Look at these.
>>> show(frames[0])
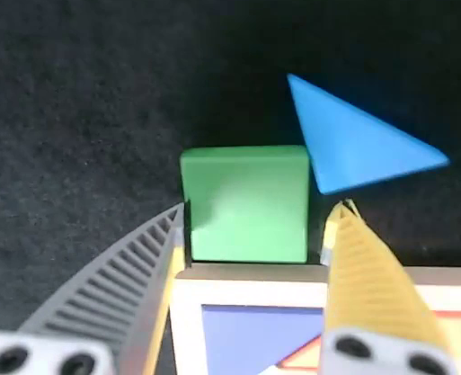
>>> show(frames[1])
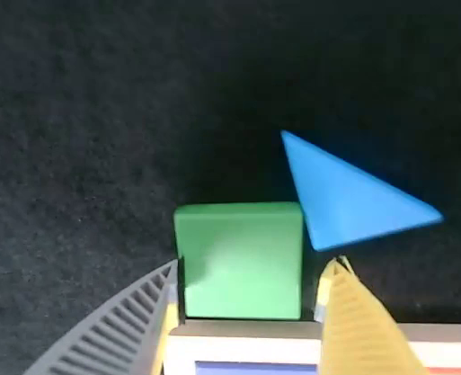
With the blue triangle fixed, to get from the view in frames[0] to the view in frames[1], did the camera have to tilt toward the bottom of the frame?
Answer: no
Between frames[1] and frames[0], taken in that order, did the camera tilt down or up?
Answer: down
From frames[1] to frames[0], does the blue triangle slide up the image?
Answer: yes
